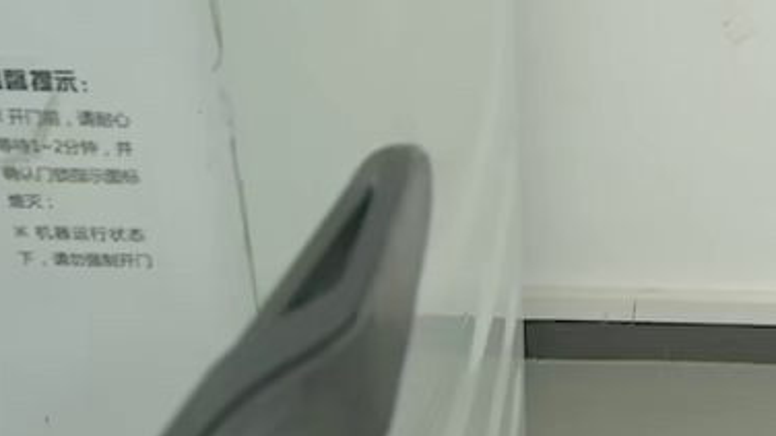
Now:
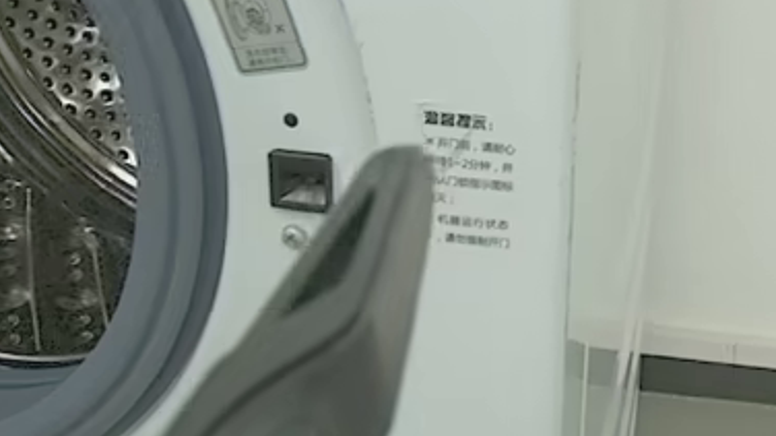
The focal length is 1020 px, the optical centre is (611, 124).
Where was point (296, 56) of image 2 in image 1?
out of view
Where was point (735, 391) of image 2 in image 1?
[640, 350]
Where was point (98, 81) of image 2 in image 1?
out of view
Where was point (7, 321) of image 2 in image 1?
out of view
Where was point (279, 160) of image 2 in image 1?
out of view
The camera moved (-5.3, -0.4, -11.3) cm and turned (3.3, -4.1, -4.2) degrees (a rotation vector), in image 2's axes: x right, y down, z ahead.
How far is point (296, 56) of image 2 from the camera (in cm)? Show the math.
Match in image 1: out of view, so can't triangulate
Estimated depth ≈ 35.0 cm
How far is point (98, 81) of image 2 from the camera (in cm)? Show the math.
Match in image 1: out of view, so can't triangulate
Estimated depth ≈ 82.8 cm
